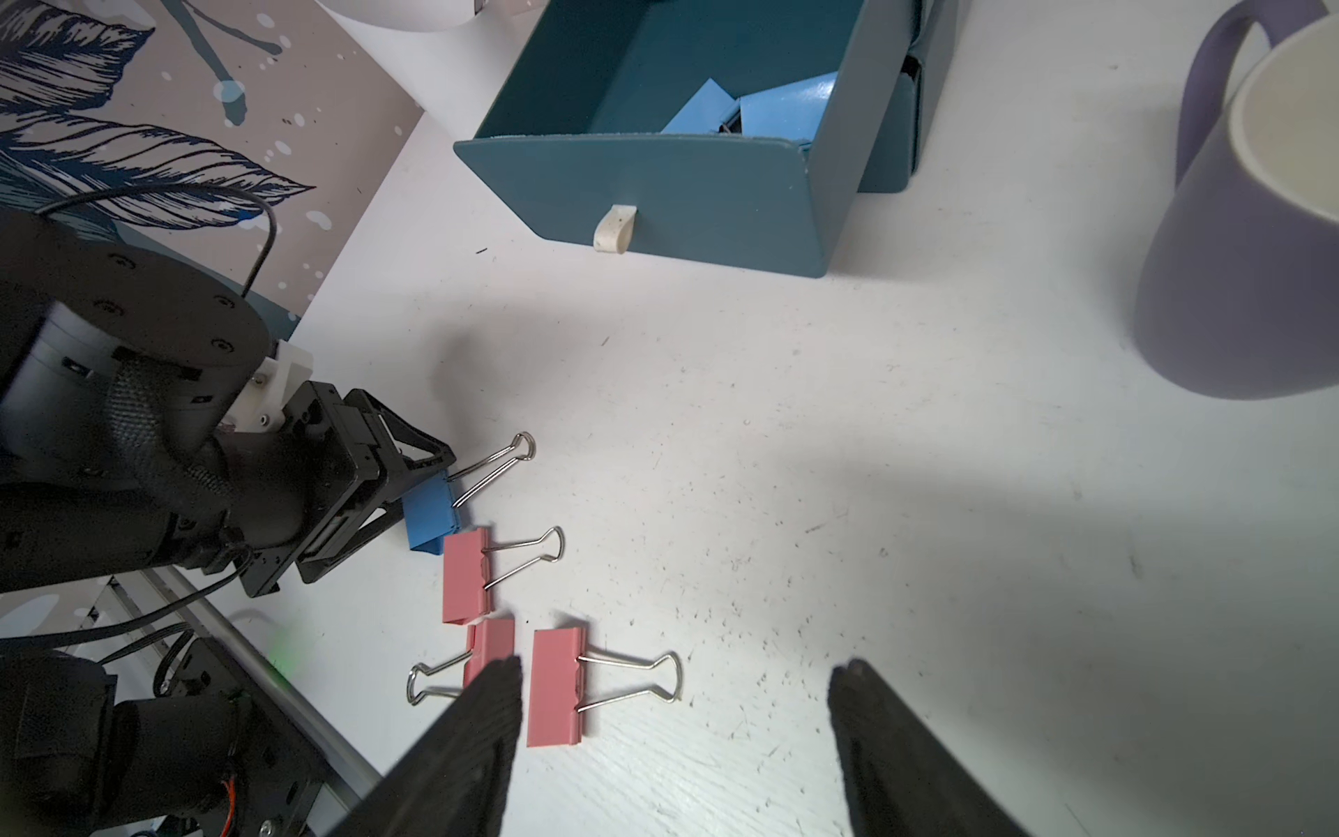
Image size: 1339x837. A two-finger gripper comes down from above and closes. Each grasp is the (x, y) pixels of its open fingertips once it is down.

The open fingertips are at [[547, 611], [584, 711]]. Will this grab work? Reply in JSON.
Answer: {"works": false, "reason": "finger_hits_object"}

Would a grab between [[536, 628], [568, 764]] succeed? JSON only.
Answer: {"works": true}

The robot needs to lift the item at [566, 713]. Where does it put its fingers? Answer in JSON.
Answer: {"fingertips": [[527, 685], [606, 685]]}

